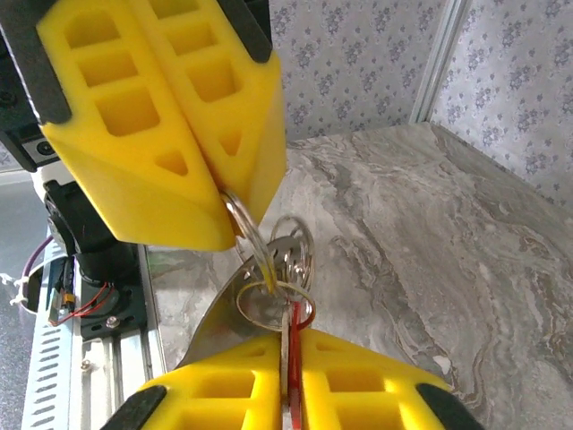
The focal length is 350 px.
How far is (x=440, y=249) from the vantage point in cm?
53.7

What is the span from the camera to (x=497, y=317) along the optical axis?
0.447 metres

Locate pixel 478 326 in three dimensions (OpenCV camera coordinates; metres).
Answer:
(0.239, 0.139, 0.435)

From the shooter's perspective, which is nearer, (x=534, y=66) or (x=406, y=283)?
(x=406, y=283)

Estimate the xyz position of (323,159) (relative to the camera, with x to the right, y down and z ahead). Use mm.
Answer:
(73, -115, 716)

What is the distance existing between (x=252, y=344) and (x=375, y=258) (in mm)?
453

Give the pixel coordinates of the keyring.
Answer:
(291, 255)

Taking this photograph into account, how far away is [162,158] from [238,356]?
0.045 metres

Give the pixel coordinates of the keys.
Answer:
(288, 358)

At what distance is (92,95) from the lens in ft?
0.223

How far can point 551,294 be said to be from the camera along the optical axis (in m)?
0.483

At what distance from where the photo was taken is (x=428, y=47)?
32.26 inches

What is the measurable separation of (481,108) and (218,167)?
87.4 centimetres

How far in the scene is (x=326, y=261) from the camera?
50.4 cm

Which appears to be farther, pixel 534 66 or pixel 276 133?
pixel 534 66

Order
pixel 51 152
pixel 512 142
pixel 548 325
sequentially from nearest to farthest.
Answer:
1. pixel 51 152
2. pixel 548 325
3. pixel 512 142

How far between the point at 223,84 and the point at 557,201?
0.798m

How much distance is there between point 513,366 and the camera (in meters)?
0.397

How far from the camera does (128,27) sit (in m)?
0.076
